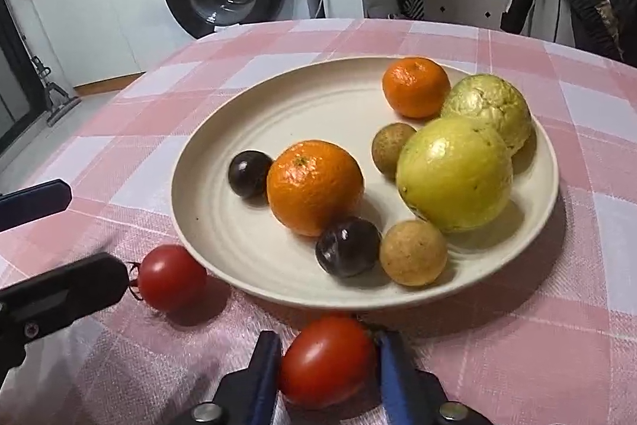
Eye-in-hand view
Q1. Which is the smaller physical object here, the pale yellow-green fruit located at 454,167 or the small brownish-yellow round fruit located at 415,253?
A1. the small brownish-yellow round fruit

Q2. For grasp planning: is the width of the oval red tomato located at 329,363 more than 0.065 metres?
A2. no

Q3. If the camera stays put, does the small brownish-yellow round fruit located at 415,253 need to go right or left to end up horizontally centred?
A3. left

